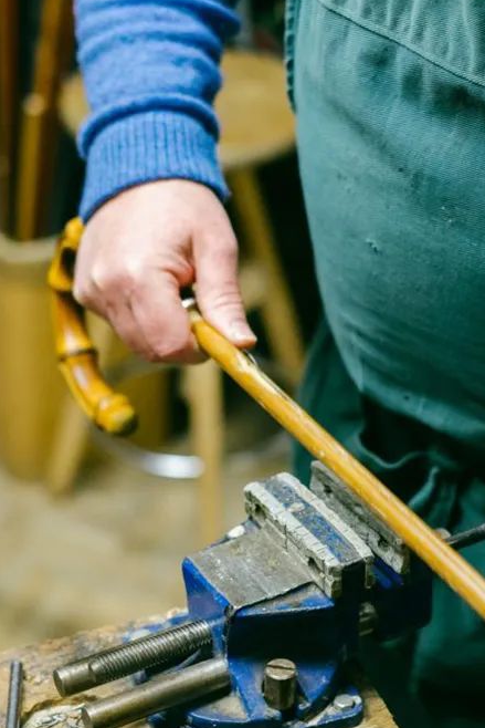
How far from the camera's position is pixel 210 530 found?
7.58ft

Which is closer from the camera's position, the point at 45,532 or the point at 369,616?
the point at 369,616

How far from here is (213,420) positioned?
2209 millimetres

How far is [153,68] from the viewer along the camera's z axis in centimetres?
118

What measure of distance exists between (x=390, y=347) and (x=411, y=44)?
0.27m

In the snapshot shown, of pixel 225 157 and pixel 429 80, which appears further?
pixel 225 157

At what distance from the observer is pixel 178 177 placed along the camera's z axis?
44.9 inches

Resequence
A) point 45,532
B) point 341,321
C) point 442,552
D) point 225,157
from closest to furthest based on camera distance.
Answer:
point 442,552 → point 341,321 → point 225,157 → point 45,532

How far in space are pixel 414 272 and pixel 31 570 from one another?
1.62m

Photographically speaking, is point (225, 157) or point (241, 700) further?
point (225, 157)

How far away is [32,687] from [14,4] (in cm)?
162

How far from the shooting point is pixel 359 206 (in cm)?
102

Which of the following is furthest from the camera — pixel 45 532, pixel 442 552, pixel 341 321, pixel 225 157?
pixel 45 532

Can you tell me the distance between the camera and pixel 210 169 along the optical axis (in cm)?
117

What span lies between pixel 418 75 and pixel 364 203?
13 cm

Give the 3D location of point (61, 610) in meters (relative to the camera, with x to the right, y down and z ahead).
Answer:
(-0.34, 0.46, 2.34)

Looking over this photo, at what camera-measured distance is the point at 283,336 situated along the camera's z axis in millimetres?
2474

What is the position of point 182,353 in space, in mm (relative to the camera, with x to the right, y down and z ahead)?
(-52, -9, 1087)

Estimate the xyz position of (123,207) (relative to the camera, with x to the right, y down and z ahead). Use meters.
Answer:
(-0.11, -0.14, 1.14)

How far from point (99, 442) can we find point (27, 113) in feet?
2.41

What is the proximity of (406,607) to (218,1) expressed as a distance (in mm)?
645

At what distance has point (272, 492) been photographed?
3.16ft

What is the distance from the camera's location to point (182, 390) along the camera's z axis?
2752mm
